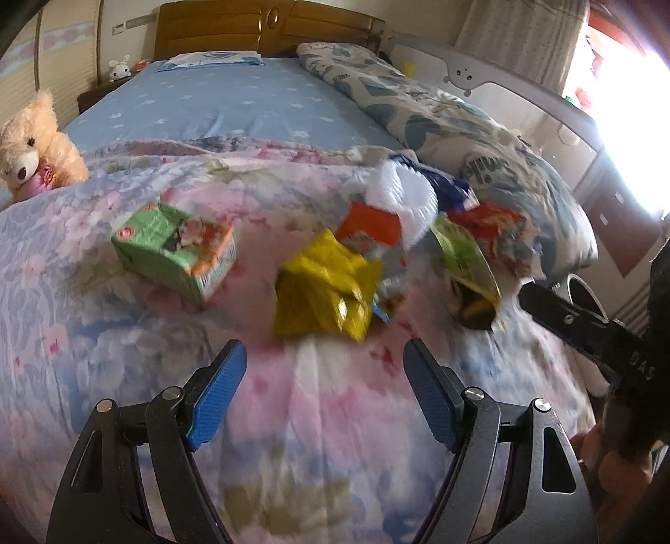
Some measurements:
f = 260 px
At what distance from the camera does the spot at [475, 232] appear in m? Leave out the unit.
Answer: 0.227
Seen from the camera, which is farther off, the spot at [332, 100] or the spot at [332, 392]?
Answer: spot at [332, 100]
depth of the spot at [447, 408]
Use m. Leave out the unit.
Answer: 0.066
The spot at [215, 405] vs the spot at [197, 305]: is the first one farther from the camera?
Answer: No
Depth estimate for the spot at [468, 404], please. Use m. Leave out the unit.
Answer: 0.065
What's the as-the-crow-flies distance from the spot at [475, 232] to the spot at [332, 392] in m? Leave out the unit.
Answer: 0.205
